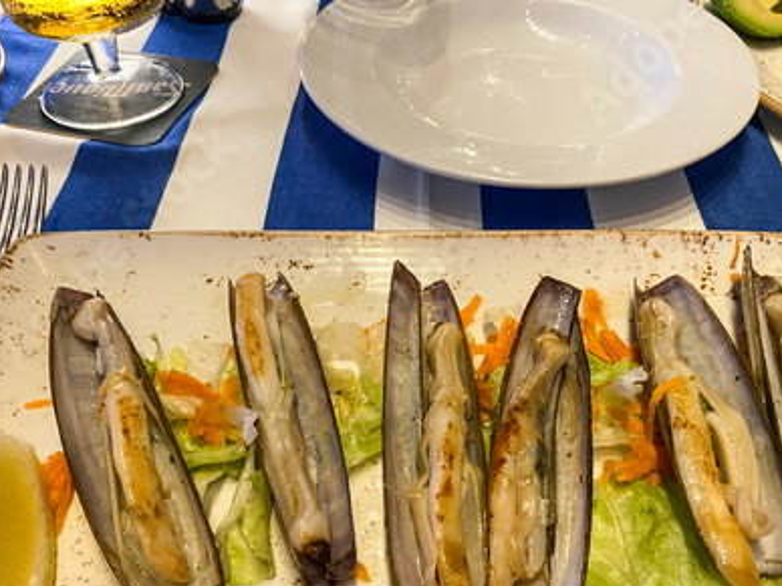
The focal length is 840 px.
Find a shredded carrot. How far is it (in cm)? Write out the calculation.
Position in the image: (57, 488)
Edges: (55, 452), (61, 532)
Size in the image = √((61 − 55)² + (532 − 452)²) = 80 px
Actual size ≈ 2.5 cm
Distance from the camera = focal length × actual size / size in the image = 840 × 2.5 / 80 = 26.2 cm
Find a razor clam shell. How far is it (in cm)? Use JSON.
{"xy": [404, 431], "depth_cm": 26.6}
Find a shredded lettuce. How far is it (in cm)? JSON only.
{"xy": [662, 576], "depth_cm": 24.4}
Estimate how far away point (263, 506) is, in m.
0.257
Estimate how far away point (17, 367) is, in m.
0.285
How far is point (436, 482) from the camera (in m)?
0.246
